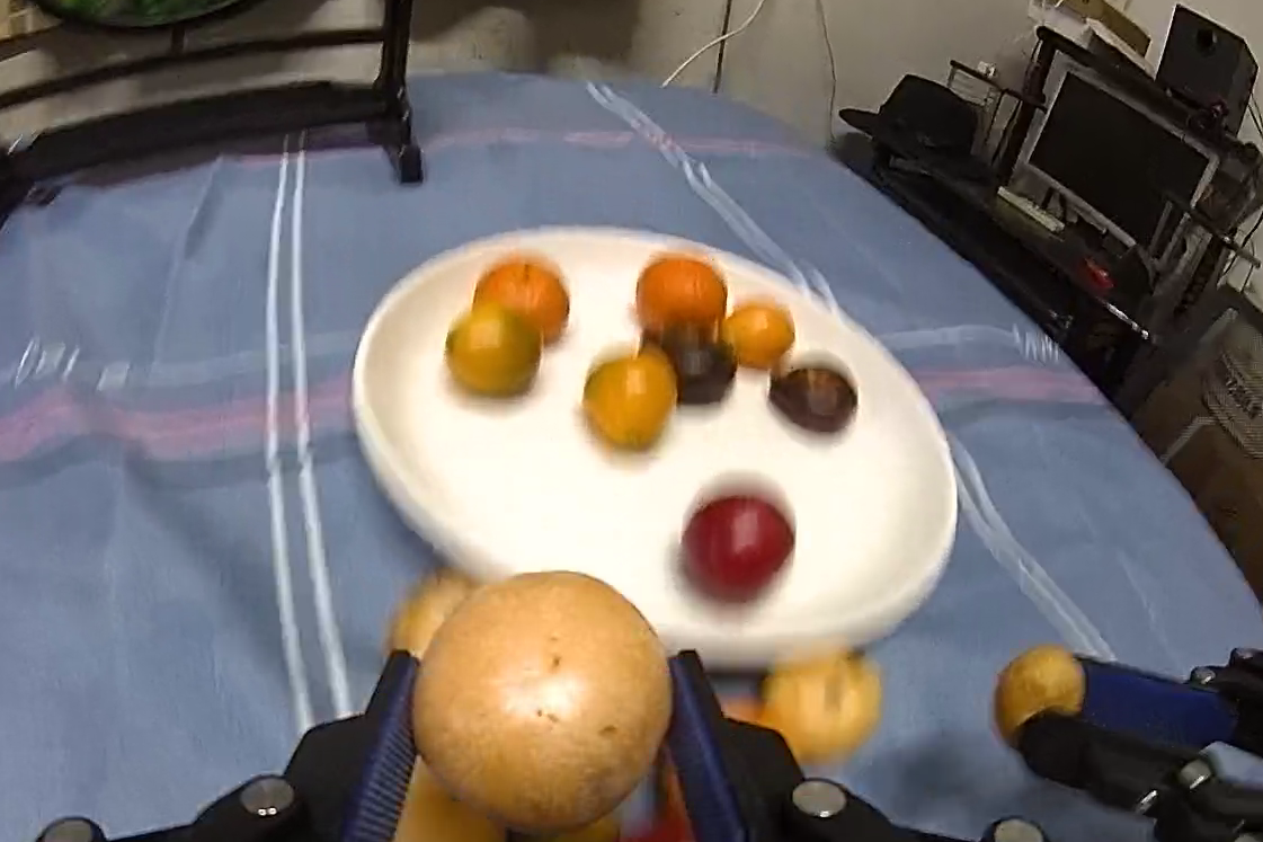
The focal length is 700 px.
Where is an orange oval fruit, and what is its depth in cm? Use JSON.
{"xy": [525, 280], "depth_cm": 30.3}
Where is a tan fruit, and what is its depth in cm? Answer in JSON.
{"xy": [543, 691], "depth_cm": 9.9}
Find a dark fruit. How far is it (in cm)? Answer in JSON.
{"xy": [812, 396], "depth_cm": 29.7}
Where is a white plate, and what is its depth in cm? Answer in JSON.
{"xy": [506, 482], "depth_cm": 26.1}
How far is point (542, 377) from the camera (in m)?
0.307
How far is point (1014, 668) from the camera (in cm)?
14.3
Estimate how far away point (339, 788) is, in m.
0.083
